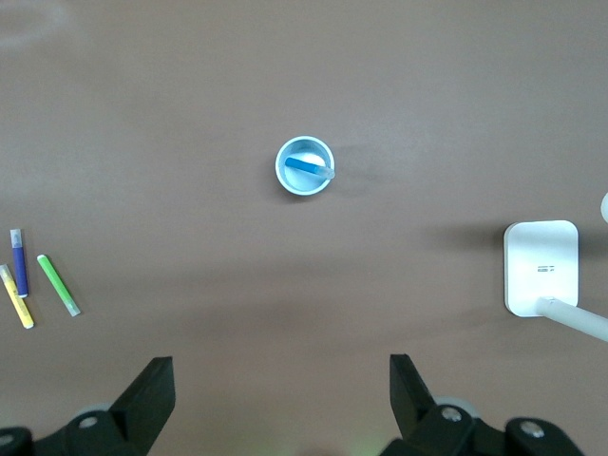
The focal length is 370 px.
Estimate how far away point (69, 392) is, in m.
0.727
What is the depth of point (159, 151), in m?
0.673
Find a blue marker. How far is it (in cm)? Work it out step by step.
Location: (15, 233)
Endpoints: (15, 229), (23, 296)
Apparent size = sqrt((23 - 15)^2 + (296 - 229)^2) = 67 px
Real size ≈ 13.1 cm
Depth = focal length * real size / apparent size = 370 * 13.1 / 67 = 72.3 cm
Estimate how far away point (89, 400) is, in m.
0.726
